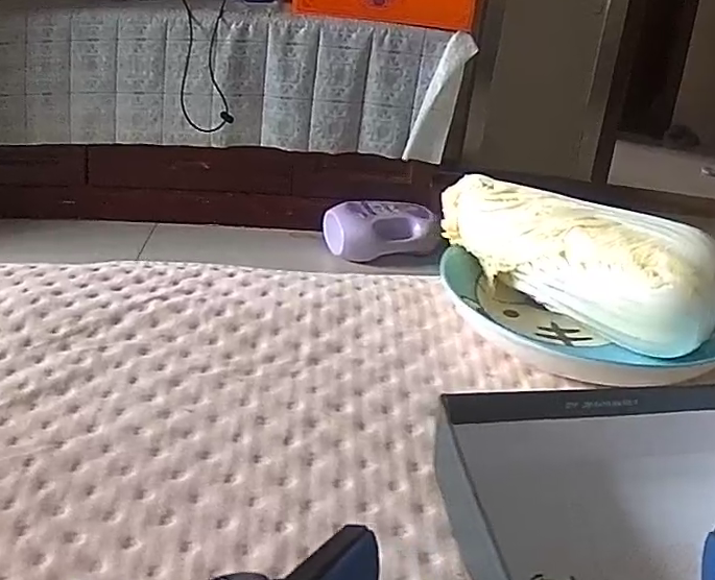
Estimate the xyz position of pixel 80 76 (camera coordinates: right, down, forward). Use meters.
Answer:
(-0.655, -0.490, 1.679)

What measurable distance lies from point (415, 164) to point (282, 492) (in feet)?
4.96

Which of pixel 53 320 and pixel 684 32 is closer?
pixel 53 320

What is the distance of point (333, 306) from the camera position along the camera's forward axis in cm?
49.8

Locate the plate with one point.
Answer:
(503, 322)

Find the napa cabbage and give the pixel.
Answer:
[597, 260]

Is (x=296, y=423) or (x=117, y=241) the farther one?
(x=117, y=241)

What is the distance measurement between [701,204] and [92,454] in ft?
8.30

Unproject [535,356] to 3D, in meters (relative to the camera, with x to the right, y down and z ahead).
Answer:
(0.098, 0.036, 0.420)

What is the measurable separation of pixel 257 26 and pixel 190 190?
1.332 ft

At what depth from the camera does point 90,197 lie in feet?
5.91

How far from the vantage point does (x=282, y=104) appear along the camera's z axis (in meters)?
1.71

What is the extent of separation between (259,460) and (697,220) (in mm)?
2405

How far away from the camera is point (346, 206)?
175.9 cm

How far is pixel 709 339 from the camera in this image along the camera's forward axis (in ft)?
1.50

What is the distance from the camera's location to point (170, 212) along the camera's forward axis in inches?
71.40

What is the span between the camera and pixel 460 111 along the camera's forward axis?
2.05 meters

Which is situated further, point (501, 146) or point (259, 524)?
point (501, 146)

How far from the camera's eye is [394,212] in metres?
1.75
